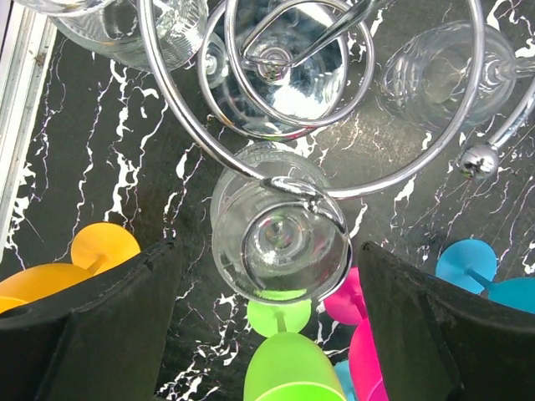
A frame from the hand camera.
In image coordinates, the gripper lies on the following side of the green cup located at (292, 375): left.
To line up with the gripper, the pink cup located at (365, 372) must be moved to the left in this image.
